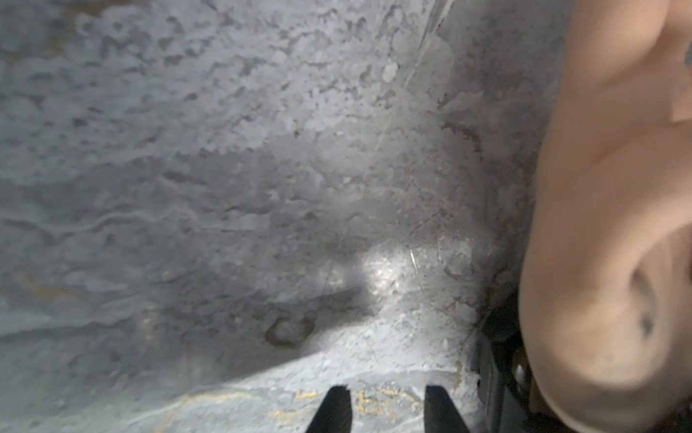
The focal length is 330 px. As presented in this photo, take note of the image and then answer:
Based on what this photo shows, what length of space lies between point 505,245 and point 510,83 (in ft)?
0.178

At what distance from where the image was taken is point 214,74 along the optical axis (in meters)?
0.081

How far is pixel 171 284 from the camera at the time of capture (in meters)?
0.092

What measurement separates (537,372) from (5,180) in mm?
131

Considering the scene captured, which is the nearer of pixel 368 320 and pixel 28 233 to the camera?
pixel 28 233

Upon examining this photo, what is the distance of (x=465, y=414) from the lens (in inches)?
5.54

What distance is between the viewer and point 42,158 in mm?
78

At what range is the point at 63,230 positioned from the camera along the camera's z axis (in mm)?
82

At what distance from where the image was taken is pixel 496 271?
0.401 feet

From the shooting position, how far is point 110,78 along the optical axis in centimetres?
7.7

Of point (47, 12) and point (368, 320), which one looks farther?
point (368, 320)

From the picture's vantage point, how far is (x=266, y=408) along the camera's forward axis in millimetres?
110

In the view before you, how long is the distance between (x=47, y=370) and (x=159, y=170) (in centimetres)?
5.4

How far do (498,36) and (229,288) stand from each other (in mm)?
105

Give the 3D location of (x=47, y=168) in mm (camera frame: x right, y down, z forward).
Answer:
(-62, -9, 78)

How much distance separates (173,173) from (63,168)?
0.066ft

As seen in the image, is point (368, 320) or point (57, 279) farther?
point (368, 320)

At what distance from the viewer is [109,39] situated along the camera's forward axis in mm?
75

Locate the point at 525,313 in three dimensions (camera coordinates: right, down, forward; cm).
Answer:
(4.9, 2.5, 8.4)

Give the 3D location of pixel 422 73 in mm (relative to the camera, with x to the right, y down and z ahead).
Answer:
(22, -38, 93)

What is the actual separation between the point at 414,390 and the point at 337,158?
0.091 metres
